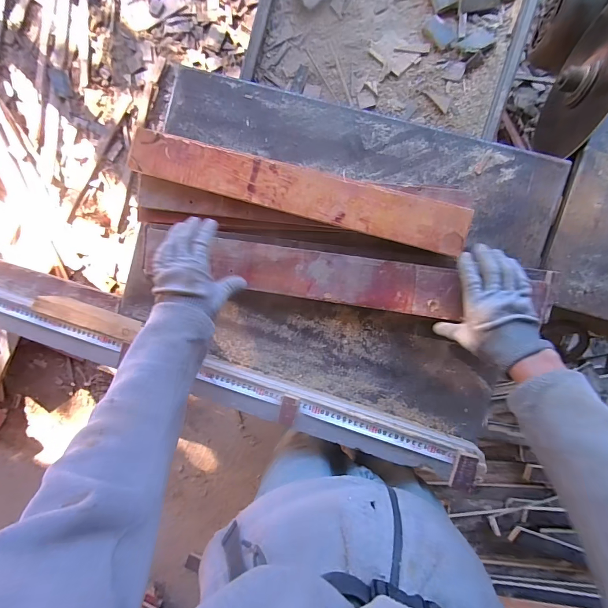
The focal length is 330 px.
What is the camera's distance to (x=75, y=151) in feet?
4.34

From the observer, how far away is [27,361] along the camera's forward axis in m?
1.44

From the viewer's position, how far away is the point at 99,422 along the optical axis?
0.34m

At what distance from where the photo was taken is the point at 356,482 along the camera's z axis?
0.47 metres

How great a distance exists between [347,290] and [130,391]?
1.148ft

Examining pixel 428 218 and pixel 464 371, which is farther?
pixel 464 371

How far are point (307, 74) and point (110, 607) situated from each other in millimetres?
789

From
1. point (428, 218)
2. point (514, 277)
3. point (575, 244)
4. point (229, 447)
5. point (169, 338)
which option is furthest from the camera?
point (229, 447)

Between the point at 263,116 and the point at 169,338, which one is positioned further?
the point at 263,116

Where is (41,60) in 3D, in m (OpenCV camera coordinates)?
(-1.026, -0.951, 1.307)

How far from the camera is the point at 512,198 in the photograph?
571 mm

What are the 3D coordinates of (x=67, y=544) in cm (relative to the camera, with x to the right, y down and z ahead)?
(-18.0, 18.3, 25.4)

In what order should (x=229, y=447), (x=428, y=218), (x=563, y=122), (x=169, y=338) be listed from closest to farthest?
(x=169, y=338) → (x=428, y=218) → (x=563, y=122) → (x=229, y=447)

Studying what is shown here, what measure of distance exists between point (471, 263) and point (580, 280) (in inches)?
9.49

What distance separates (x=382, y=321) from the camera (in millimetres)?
606

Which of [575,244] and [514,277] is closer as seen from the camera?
[514,277]

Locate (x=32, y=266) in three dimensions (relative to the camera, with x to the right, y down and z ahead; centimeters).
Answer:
(-112.7, -15.5, 138.6)

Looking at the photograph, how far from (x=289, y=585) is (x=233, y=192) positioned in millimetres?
507

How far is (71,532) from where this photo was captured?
0.26 meters

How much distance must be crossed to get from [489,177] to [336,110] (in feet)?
0.95

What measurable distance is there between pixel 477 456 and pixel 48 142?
1.76 metres

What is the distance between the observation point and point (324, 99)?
0.65 metres

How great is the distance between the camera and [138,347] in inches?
16.36
